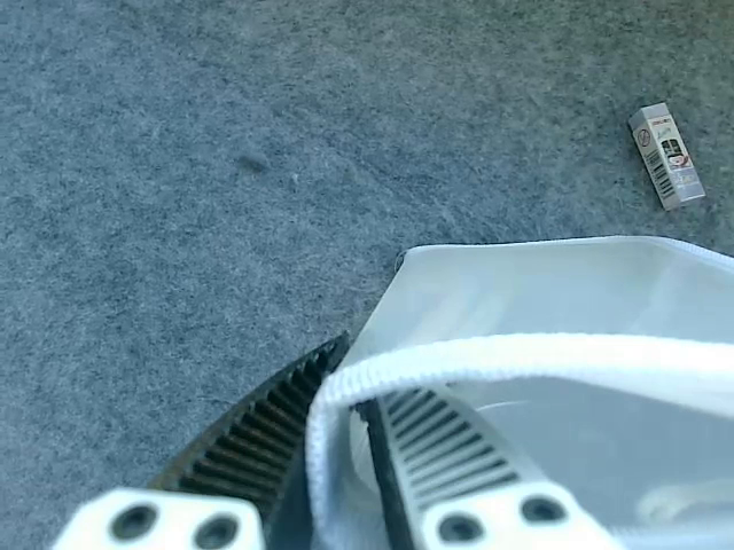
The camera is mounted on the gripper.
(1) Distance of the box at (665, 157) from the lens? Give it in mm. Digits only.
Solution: 285
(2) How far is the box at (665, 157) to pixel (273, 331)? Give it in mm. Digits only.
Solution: 233
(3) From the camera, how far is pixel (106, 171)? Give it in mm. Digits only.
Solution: 294
